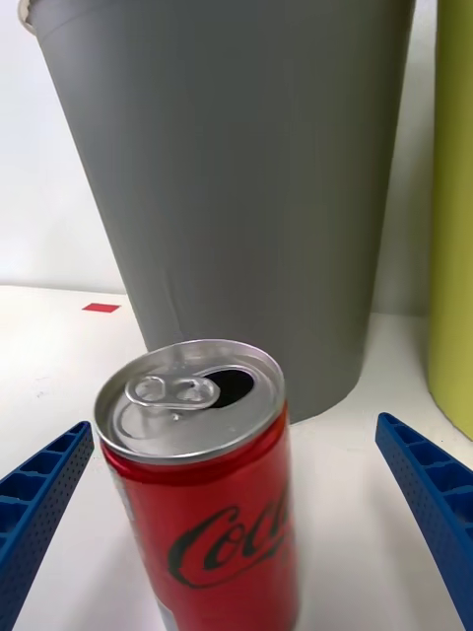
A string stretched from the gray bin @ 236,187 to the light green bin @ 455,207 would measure 10.2 centimeters.
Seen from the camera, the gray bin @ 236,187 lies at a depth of 16.8 centimeters.
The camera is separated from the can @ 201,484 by 8.6 centimeters.
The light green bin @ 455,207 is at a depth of 17.8 centimeters.
